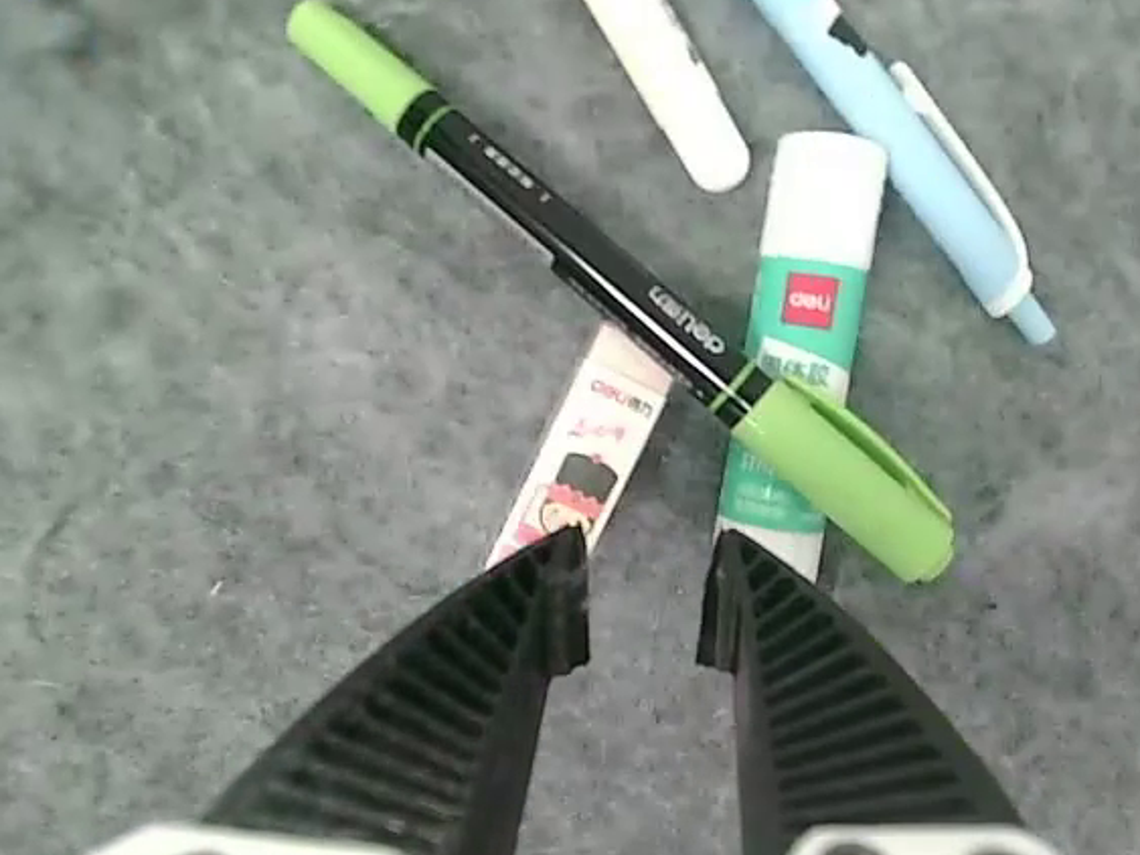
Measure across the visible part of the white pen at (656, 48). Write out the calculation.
Real size ≈ 1.2 cm
Edges: (625, 67), (684, 32)
Apparent size = √((684 - 625)² + (67 - 32)²) = 69 px
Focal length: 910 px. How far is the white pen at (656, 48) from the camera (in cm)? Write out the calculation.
Distance from the camera = focal length × real size / apparent size = 910 × 1.2 / 69 = 15.8 cm
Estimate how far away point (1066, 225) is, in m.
0.179
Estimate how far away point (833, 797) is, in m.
0.084
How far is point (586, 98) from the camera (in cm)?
16.4
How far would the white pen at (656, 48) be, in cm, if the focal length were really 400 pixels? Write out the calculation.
Distance from the camera = focal length × real size / apparent size = 400 × 1.2 / 69 = 7.0 cm
